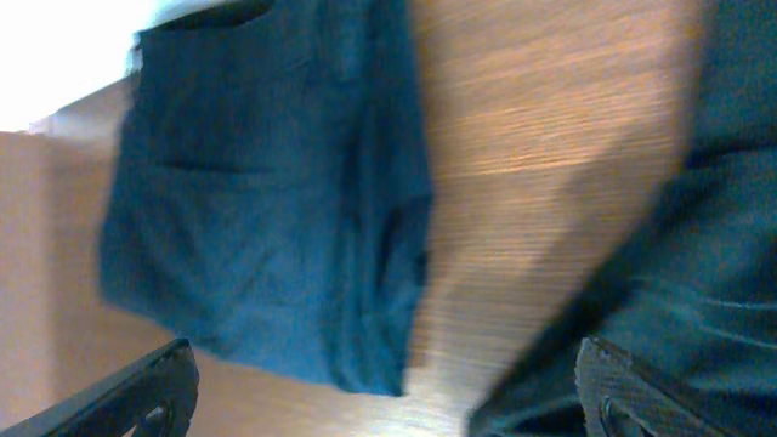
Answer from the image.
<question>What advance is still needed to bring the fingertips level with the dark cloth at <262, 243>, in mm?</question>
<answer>144 mm</answer>
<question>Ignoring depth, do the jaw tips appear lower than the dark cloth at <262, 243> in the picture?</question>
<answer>yes</answer>
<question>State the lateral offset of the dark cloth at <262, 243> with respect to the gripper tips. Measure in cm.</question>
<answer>7.9 cm left</answer>
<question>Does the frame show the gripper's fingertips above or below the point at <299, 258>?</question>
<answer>below</answer>
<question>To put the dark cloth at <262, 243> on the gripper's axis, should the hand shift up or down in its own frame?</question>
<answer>down</answer>
